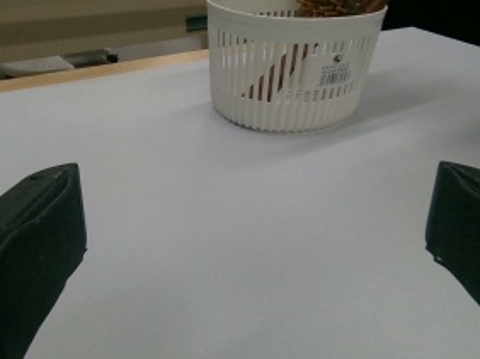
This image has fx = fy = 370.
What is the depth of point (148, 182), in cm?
27.0
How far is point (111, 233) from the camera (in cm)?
22.8
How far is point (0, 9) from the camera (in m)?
1.214
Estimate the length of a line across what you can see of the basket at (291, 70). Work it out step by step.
Real span ≈ 14.8 cm
Opposite edges: (207, 24), (362, 86)
Span in the image = √((362 − 207)² + (86 − 24)²) = 167 px
